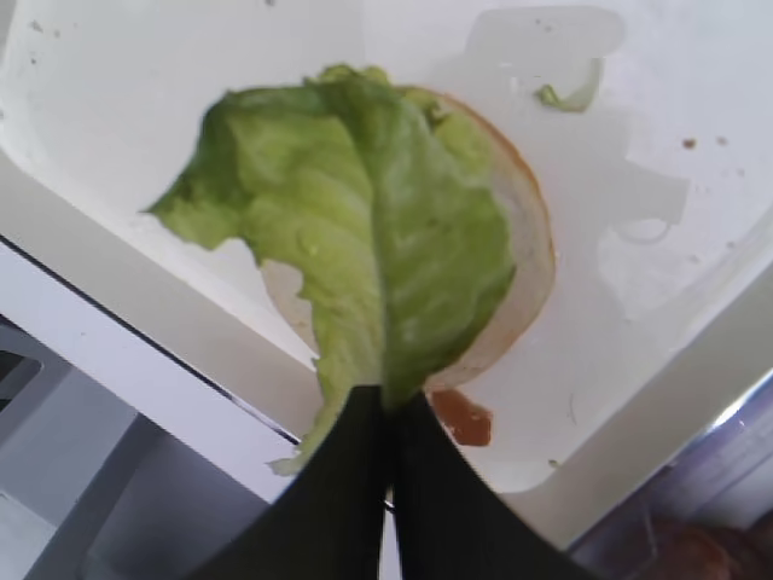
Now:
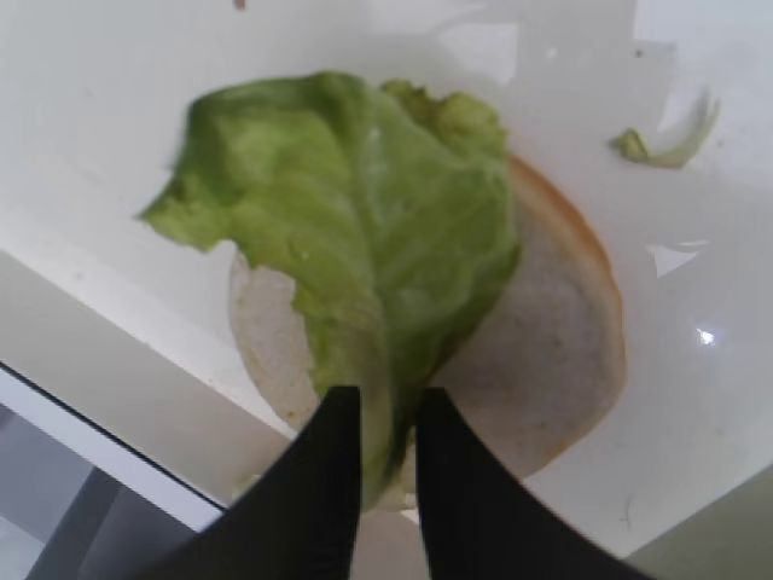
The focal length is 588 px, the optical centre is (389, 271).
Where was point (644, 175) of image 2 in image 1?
[558, 117]
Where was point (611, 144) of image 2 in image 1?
[533, 94]
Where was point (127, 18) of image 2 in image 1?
[185, 18]
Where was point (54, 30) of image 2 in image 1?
[130, 29]
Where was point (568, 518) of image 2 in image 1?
[524, 414]
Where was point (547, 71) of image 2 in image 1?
[486, 44]
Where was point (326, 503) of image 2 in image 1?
on the gripper
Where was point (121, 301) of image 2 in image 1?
[164, 246]
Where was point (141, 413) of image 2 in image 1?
[180, 333]
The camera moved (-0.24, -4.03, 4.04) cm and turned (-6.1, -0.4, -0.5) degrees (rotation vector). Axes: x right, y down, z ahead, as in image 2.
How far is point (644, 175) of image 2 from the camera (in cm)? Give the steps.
Match in image 1: (558, 117)
Lens distortion: small
Without the rotation = (558, 117) rotated by (6.1, 0.4, 0.5) degrees = (570, 49)
Disparity in y = 49 - 175 = -126 px
Pixels from centre = 49 - 271 = -222 px
Depth = (focal length × move down - pixels from centre × move ahead) / disparity = (588 × (-4.03) - (-222) × 4.04) / (-126) = (-2369.64 - (-896.88)) / (-126) = -1472.76 / (-126) = 11.7 cm
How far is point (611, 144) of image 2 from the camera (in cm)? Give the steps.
Match in image 1: (533, 94)
Lens distortion: small
Without the rotation = (533, 94) rotated by (6.1, 0.4, 0.5) degrees = (545, 24)
Disparity in y = 24 - 144 = -120 px
Pixels from centre = 24 - 271 = -247 px
Depth = (focal length × move down - pixels from centre × move ahead) / disparity = (588 × (-4.03) - (-247) × 4.04) / (-120) = (-2369.64 - (-997.88)) / (-120) = -1371.76 / (-120) = 11.4 cm
